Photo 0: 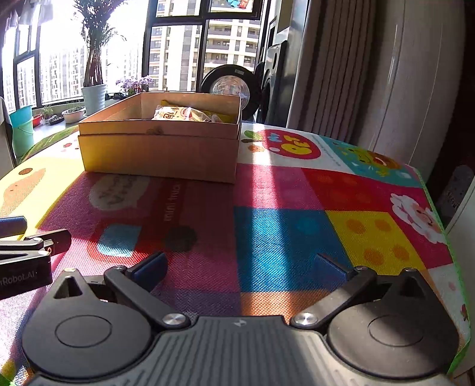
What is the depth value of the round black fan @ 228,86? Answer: approximately 64.7 in
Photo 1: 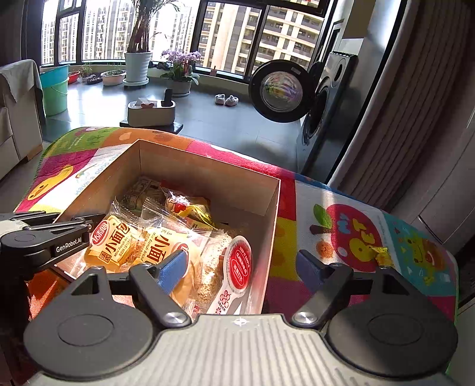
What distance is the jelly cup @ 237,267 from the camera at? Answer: approximately 8.0 in
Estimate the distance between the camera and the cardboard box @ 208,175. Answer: approximately 11.1 in
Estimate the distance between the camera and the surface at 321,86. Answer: approximately 51.7 in
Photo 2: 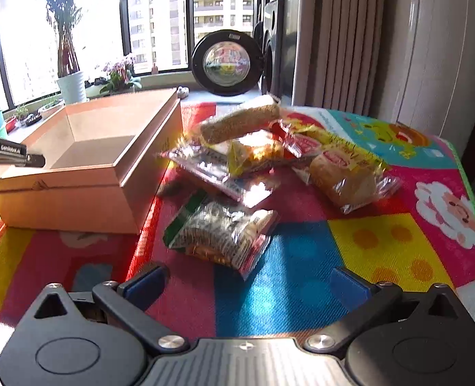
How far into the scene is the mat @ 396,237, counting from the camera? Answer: approximately 7.7 in
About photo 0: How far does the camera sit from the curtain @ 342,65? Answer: approximately 26.9 in
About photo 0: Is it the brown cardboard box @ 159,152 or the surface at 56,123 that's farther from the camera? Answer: the surface at 56,123
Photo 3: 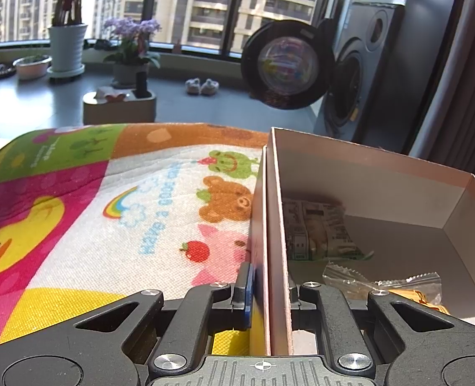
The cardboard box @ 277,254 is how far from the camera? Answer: approximately 4.9 in
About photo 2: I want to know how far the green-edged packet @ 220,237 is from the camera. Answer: approximately 7.0 in
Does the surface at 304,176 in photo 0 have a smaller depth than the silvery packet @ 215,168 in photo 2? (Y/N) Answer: N
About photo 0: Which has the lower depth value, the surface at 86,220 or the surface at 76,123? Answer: the surface at 86,220
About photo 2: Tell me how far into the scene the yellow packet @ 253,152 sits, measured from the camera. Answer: approximately 9.1 in
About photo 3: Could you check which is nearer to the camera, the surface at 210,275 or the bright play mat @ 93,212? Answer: the surface at 210,275
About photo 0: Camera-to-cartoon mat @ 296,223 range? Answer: approximately 8.4 in
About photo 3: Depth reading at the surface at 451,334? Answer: approximately 2.3 in
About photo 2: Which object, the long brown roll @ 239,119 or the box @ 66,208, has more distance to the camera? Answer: the long brown roll
